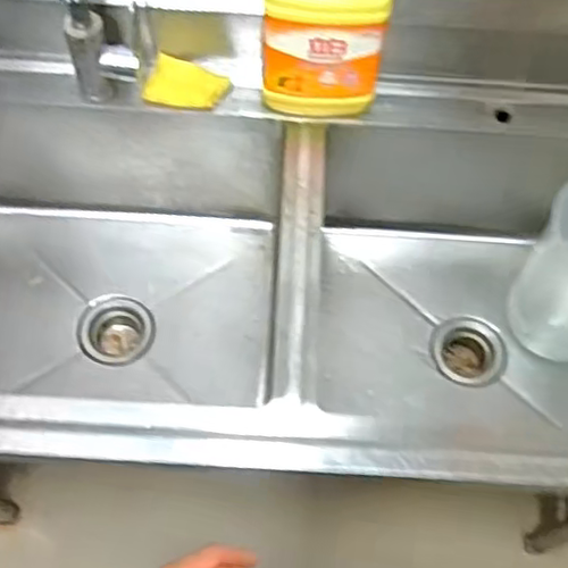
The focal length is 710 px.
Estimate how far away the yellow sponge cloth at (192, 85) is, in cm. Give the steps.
Endpoints: (146, 75), (223, 100)
True size ≈ 10.4 cm
Size in the image = √((223 - 146)² + (100 - 75)²) = 81 px
Distance = focal length · true size / size in the image = 710 · 10.4 / 81 = 91.2 cm
